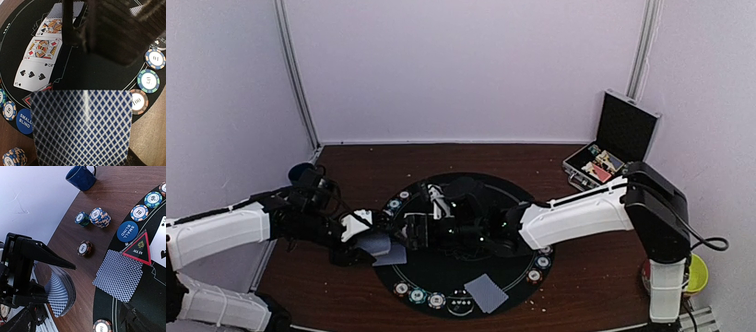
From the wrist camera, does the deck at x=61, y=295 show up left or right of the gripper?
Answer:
left
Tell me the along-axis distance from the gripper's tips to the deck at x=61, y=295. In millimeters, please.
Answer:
31
